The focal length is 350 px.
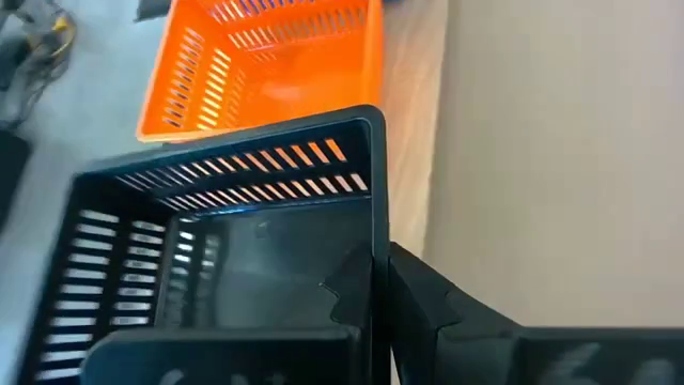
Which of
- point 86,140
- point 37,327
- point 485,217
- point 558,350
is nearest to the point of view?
point 558,350

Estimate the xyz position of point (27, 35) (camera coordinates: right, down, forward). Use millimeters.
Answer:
(-2169, -1091, 2345)

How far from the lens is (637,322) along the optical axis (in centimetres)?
19.4

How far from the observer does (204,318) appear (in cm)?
16.1

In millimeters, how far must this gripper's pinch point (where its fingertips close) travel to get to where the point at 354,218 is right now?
42

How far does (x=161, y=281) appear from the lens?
174 mm

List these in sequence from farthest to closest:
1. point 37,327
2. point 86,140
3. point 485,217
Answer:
point 86,140, point 485,217, point 37,327

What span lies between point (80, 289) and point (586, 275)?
26.8cm

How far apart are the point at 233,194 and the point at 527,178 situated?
0.195 m

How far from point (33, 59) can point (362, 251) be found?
3124 millimetres

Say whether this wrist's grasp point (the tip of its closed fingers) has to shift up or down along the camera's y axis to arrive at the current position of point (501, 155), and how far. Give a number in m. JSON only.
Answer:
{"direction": "up", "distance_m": 0.048}

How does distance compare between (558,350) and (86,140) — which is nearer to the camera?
(558,350)

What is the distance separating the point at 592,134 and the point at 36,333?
1.038 ft

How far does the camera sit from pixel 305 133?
12.0 centimetres

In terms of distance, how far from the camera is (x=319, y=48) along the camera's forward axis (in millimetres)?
315

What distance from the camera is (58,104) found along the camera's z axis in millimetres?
2069

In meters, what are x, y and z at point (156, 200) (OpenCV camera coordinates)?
(-0.094, 0.002, 0.172)

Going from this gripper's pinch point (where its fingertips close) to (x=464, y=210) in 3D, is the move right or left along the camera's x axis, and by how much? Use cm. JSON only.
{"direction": "right", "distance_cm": 7.6}

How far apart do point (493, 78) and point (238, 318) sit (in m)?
0.248

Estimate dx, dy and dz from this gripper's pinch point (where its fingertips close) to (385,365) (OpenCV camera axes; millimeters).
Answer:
(0, 24, -23)

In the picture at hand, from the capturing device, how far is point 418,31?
28.6 cm

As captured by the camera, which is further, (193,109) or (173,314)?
(193,109)

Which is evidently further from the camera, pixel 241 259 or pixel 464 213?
pixel 464 213

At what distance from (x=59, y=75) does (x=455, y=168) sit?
9.125 ft

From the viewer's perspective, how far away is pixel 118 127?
5.828 feet

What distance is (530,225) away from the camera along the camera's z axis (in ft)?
0.755

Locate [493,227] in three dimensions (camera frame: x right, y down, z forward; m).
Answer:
(0.103, 0.022, 0.239)
